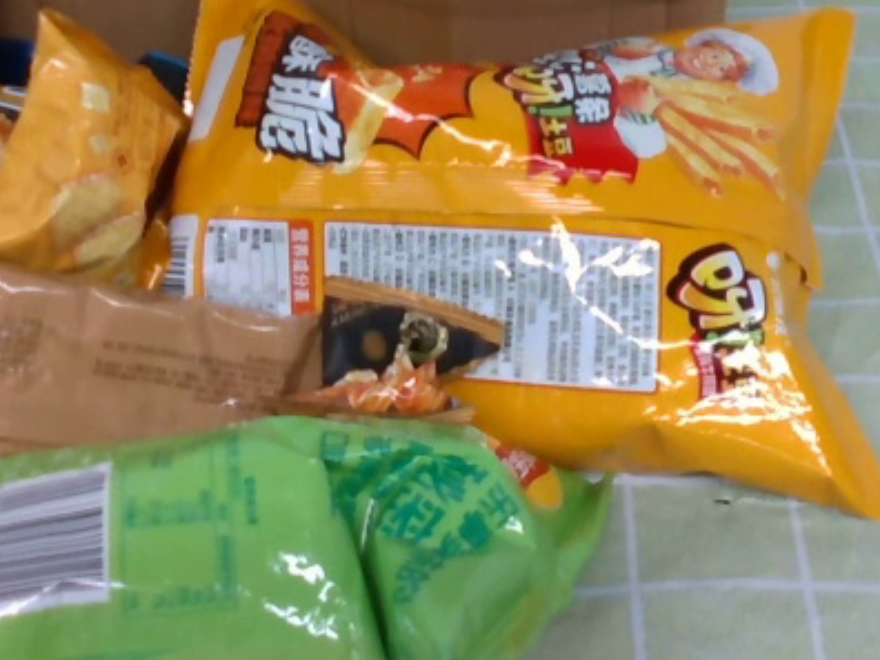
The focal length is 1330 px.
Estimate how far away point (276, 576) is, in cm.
29.7
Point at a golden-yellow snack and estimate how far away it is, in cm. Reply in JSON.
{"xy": [603, 198], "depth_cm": 39.2}
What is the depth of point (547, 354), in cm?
38.4
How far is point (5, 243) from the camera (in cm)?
37.5
